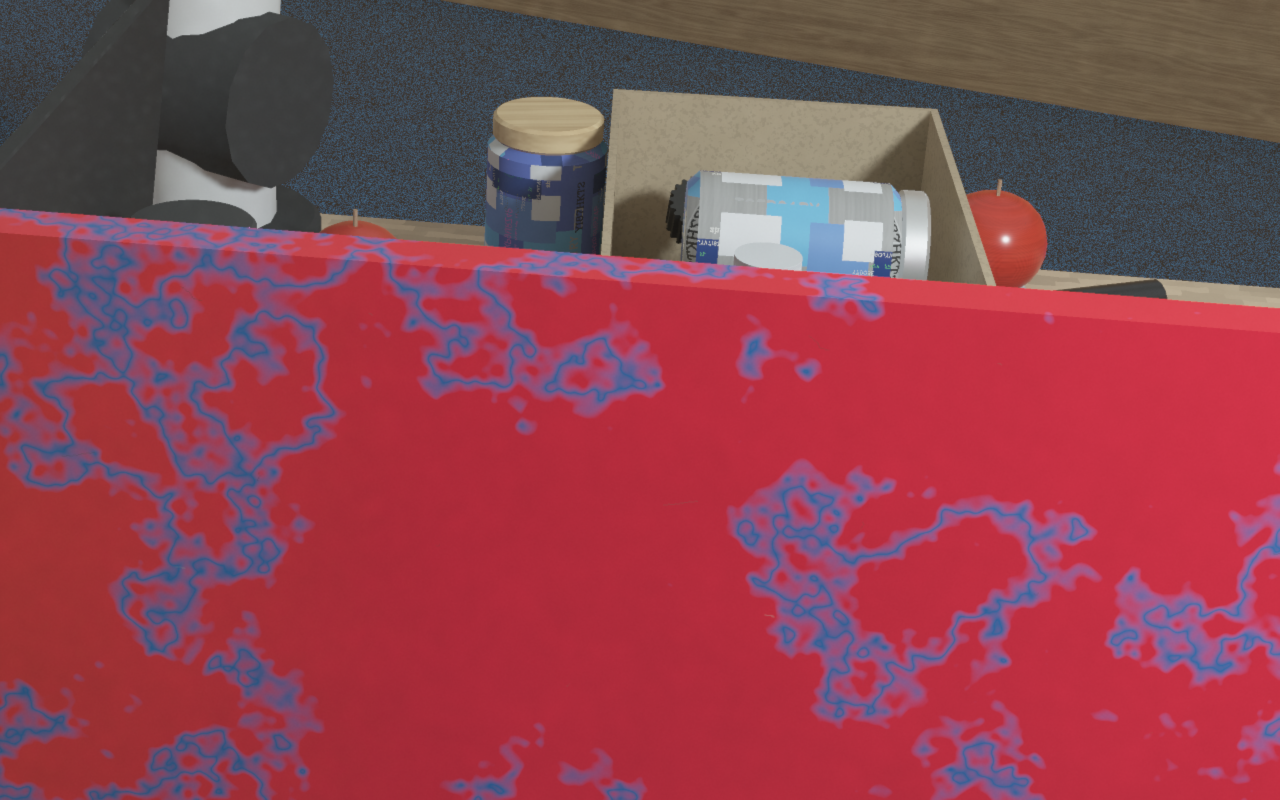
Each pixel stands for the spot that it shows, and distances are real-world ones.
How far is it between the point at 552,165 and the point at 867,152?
0.677ft

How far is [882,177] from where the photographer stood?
1375mm

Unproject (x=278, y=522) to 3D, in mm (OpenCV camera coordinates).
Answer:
(-121, 41, 737)

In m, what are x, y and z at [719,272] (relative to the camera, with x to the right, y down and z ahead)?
(0.025, -0.041, 0.703)

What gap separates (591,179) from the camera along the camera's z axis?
1.31 m

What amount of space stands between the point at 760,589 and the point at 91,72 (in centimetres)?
49.5

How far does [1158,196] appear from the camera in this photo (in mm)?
3600

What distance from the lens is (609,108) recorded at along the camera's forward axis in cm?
383.0

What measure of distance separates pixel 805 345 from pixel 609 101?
320.8cm

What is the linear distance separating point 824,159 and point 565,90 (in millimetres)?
2576

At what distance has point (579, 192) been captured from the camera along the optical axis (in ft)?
4.29

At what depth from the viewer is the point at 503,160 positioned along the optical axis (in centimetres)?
130.4

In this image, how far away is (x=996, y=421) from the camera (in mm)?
706

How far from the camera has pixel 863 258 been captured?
44.85 inches

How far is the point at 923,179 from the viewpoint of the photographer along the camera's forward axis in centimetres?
136.9

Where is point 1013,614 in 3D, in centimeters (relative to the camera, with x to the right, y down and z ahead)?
(12.5, 7.2, 73.7)

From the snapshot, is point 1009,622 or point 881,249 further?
point 881,249

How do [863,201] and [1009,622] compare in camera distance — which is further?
[863,201]

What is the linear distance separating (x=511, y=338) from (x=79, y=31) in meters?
3.54

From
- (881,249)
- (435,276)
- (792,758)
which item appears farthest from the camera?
(881,249)

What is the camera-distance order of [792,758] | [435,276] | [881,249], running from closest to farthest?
[435,276] < [792,758] < [881,249]

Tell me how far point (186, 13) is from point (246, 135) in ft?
0.26

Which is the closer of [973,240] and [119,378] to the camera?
[119,378]
